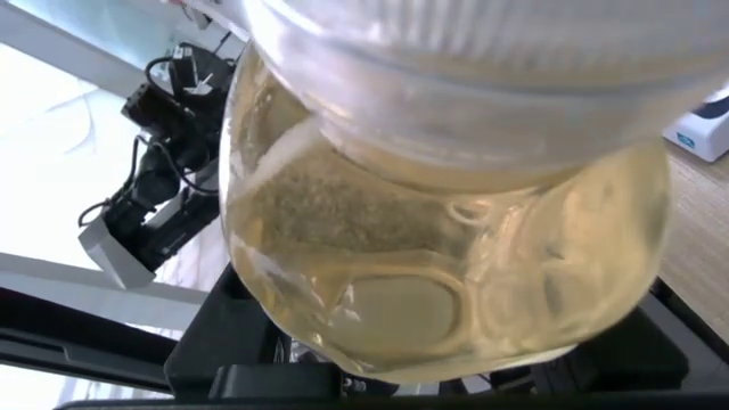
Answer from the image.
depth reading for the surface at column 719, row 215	33.6cm
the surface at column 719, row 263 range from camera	32.5cm
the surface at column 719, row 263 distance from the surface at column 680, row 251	2.8cm
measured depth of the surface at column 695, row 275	33.4cm
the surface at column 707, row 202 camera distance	34.6cm
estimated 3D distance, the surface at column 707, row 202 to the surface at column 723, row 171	3.2cm
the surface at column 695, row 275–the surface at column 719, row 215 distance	5.9cm
